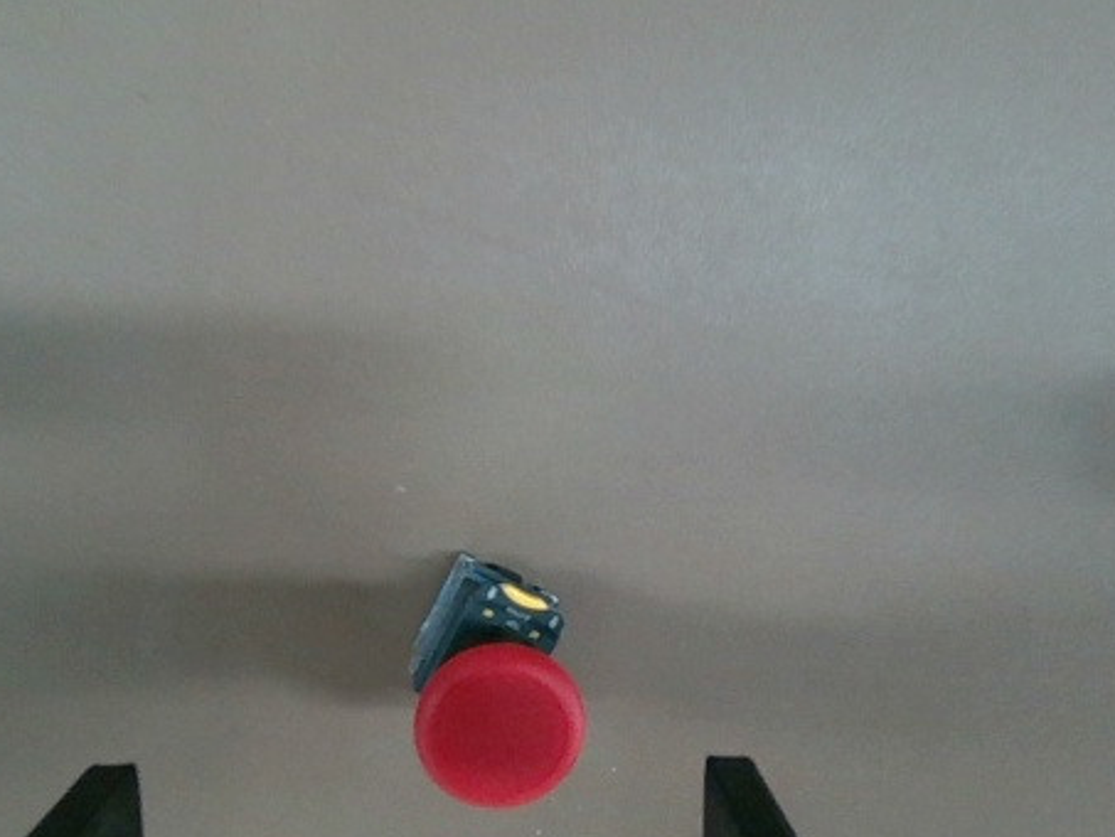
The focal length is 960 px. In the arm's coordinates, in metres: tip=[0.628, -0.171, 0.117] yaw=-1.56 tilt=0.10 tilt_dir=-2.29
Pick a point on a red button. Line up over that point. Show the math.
Red button: pixel (498, 720)
Where the gripper would land: (423, 568)
Gap right in the picture ≈ 0.016 m
Gap up in the picture ≈ -0.012 m
Picture right, in the arm's axes = (cos(yaw), sin(yaw)) = (cos(-1.56), sin(-1.56)) = (0.011, -1.000)
Picture up, in the arm's axes = (-sin(yaw), cos(yaw)) = (1.000, 0.011)
Move = gap right × picture right + gap up × picture up = 0.016 × (0.011, -1.000) + (-0.012) × (1.000, 0.011) = (-0.012, -0.016) m
New position = tip + move = (0.628, -0.171) + (-0.012, -0.016) = (0.616, -0.187) m
Distance to move = √((-0.012)² + (-0.016)²) = 0.02000 m
Lined up already (within 0.02 m)? 0.02000 ≥ 0.02, so no
